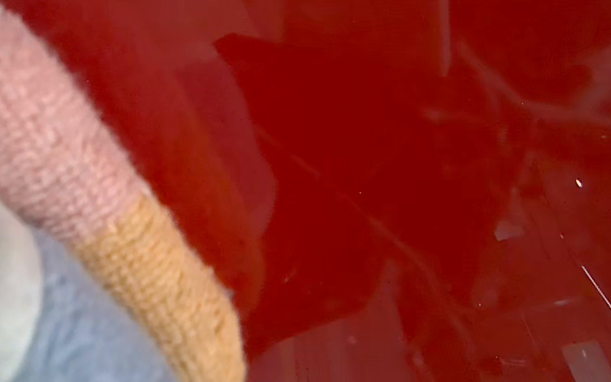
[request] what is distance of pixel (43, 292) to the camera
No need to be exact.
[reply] Roughly 49 mm.
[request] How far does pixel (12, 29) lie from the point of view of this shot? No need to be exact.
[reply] Its depth is about 54 mm.
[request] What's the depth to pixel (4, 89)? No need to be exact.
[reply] That's 49 mm.
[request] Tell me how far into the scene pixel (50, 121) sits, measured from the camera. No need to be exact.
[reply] The camera is 54 mm from pixel (50, 121).
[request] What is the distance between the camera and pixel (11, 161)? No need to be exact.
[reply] Looks like 50 mm.
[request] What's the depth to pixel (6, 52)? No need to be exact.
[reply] Roughly 51 mm from the viewpoint.
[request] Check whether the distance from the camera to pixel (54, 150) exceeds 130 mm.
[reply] no
